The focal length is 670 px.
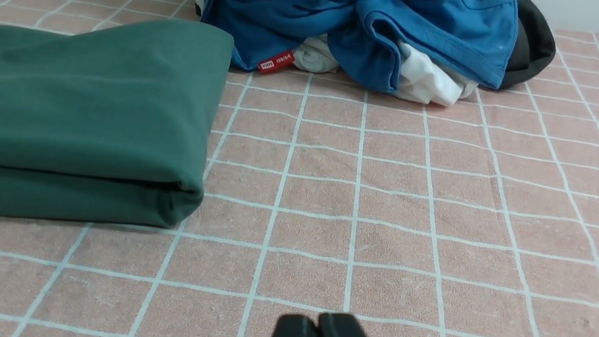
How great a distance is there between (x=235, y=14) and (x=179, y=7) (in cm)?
13.7

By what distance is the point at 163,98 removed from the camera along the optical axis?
15.47 inches

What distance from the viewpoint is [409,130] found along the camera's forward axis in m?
0.492

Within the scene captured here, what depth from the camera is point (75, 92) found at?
393 mm

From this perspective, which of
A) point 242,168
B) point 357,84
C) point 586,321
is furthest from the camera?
point 357,84

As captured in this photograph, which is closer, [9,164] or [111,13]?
[9,164]

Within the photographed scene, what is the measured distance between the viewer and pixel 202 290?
33.4 centimetres

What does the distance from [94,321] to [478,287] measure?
0.196 meters

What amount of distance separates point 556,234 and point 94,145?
0.271 m

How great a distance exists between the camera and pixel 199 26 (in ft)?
1.629

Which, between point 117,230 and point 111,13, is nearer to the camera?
point 117,230

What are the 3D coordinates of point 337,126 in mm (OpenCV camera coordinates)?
(27, -30, 485)

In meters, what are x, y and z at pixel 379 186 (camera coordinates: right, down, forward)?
(0.051, 0.012, 0.427)

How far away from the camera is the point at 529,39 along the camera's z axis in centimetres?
55.3

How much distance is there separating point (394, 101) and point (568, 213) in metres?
0.162

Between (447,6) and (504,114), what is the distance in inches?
3.80

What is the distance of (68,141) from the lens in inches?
13.71

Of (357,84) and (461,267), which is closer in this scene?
(461,267)

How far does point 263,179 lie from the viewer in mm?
421

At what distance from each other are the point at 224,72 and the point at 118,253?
17.1cm

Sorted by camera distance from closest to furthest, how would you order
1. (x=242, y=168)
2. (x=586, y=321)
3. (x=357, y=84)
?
(x=586, y=321), (x=242, y=168), (x=357, y=84)

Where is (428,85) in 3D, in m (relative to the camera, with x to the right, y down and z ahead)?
(0.098, -0.063, 0.513)

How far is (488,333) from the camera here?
329mm
